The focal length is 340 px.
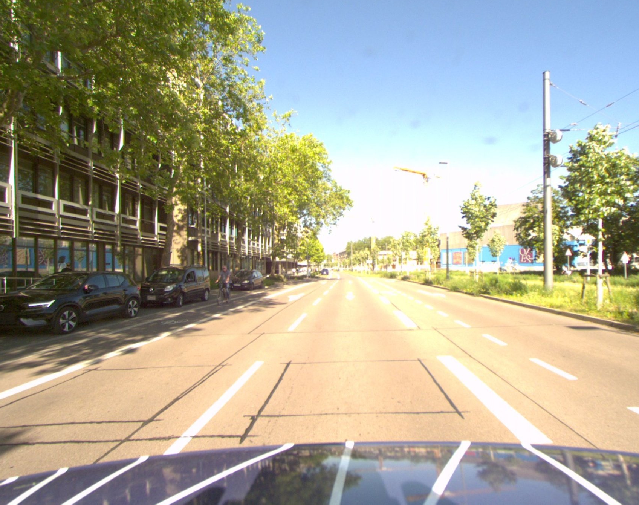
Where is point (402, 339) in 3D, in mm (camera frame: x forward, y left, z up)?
(7695, -1973, -2014)

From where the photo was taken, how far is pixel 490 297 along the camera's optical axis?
47.5 feet

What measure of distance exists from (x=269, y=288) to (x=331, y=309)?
16.9m

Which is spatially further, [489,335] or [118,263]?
[118,263]

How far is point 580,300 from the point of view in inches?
404

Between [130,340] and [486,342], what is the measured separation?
868 cm

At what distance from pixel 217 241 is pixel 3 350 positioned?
28.6 m

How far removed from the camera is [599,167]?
960cm

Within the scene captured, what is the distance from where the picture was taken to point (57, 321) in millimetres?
9196

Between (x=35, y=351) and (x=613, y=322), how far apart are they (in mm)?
13725

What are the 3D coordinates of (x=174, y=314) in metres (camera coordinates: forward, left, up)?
(13.73, 5.49, -2.45)

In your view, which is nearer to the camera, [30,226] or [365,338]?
[365,338]

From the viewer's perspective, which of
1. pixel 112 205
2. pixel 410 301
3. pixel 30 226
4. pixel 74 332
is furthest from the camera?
pixel 112 205

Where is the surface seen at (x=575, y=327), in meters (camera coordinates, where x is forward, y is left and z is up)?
(8.07, -6.55, -1.90)

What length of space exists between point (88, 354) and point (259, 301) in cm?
1032

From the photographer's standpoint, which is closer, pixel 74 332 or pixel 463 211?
pixel 74 332

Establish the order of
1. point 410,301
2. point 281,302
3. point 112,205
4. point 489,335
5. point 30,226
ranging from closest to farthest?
point 489,335 < point 410,301 < point 281,302 < point 30,226 < point 112,205

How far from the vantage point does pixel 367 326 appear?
9.45m

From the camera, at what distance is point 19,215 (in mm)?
18274

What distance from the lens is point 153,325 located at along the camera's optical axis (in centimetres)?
1135

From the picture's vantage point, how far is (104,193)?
28093 millimetres

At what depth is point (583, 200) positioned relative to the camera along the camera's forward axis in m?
9.60

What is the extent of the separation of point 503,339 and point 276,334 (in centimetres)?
544
